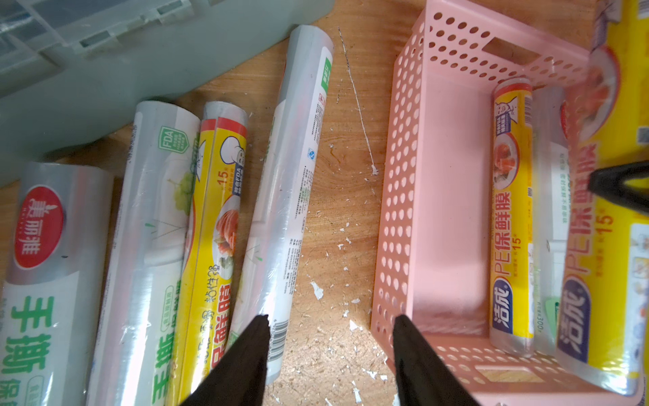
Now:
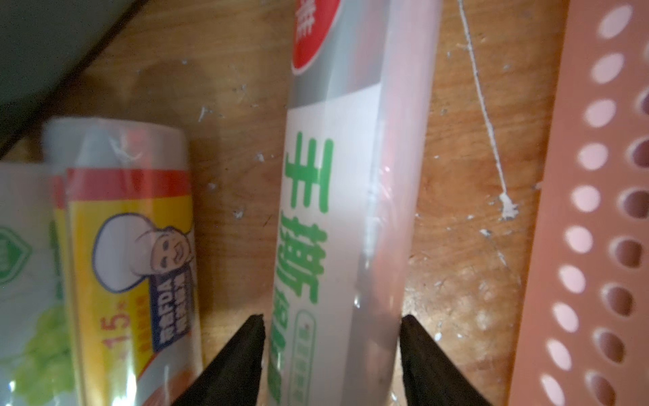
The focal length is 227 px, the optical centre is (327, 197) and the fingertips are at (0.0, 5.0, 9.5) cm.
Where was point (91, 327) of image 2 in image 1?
[215, 174]
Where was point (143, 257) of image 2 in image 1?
[235, 154]
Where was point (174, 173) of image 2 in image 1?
[245, 129]
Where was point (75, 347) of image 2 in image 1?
[207, 181]
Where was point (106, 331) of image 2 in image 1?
[219, 177]
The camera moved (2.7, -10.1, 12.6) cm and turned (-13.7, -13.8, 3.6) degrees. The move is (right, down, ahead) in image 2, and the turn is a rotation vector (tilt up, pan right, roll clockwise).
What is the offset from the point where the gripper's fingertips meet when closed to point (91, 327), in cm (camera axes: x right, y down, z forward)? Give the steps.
Same point in image 1: (215, 174)
Lens distortion: small
With the camera's turn undone = (215, 174) rotated by (13.7, 13.8, -3.6) degrees = (271, 126)
Disparity in y = 126 − 327 = -201 px
Pixels from centre = 126 − 197 = -71 px
Depth = (focal length × move down − pixels from centre × move ahead) ÷ disparity = (227 × (-10.1) − (-71) × 12.6) ÷ (-201) = (-2292.7 − (-894.6)) ÷ (-201) = -1398.1 ÷ (-201) = 7.0 cm
Right of the camera ≈ -7.3 cm
Down from the camera ≈ 3.8 cm
From the fingertips = (right, down, depth) − fingertips = (-7.3, 3.8, 7.0) − (0.0, 5.0, 9.5) = (-7.3, -1.2, -2.5) cm
Between the fingers? no
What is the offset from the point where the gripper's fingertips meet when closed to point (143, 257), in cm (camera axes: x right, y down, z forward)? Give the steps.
Same point in image 1: (235, 154)
Lens distortion: small
With the camera's turn undone = (235, 154) rotated by (13.7, 13.8, -3.6) degrees = (286, 103)
Disparity in y = 103 − 257 = -154 px
Pixels from centre = 103 − 197 = -94 px
Depth = (focal length × move down − pixels from centre × move ahead) ÷ disparity = (227 × (-10.1) − (-94) × 12.6) ÷ (-154) = (-2292.7 − (-1184.4)) ÷ (-154) = -1108.3 ÷ (-154) = 7.2 cm
Right of the camera = (x − centre x) × depth ÷ focal length = (143 − 327) × 7.2 ÷ 227 = -5.8 cm
Down from the camera = (y − centre y) × depth ÷ focal length = (257 − 197) × 7.2 ÷ 227 = 1.9 cm
From the fingertips = (right, down, depth) − fingertips = (-5.8, 1.9, 7.2) − (0.0, 5.0, 9.5) = (-5.8, -3.1, -2.3) cm
Between the fingers? no
